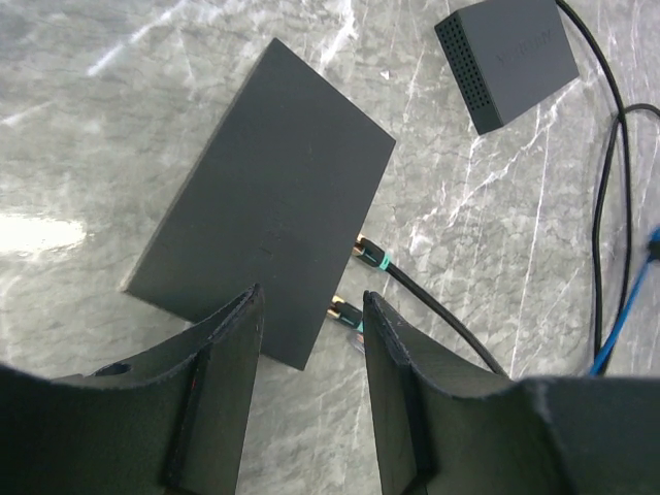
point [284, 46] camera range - 23 centimeters
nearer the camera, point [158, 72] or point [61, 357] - point [61, 357]
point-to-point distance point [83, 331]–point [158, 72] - 14 centimeters
